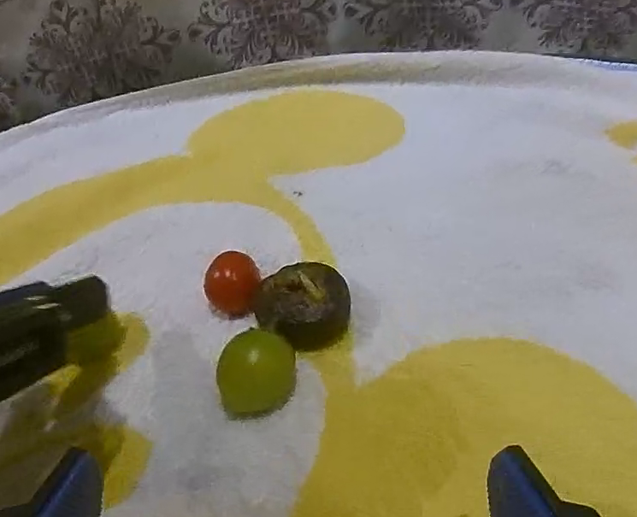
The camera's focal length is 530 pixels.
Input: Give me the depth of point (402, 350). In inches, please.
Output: 7.9 in
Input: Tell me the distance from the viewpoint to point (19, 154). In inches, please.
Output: 15.7 in
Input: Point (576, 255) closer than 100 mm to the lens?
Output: no
